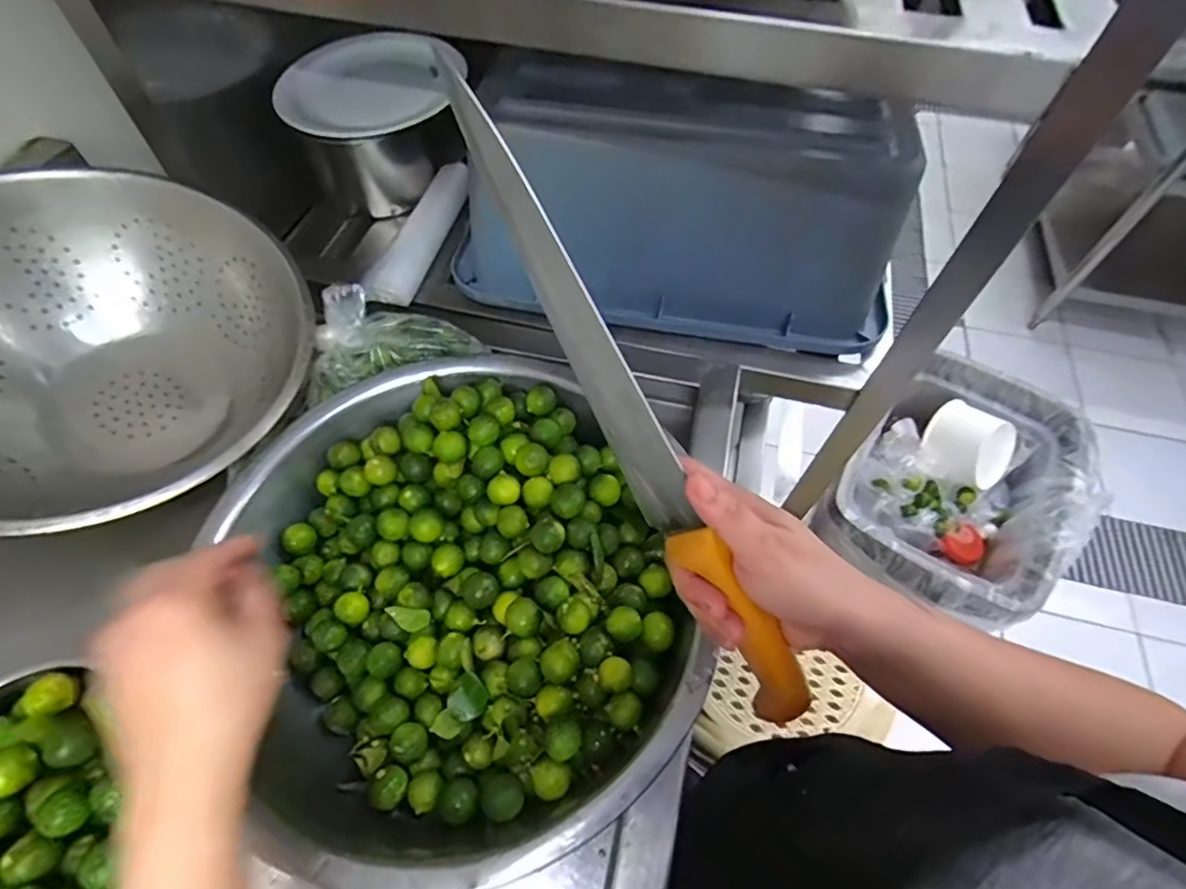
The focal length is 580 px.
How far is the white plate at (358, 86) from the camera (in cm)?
72.1
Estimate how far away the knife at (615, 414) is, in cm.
28.7
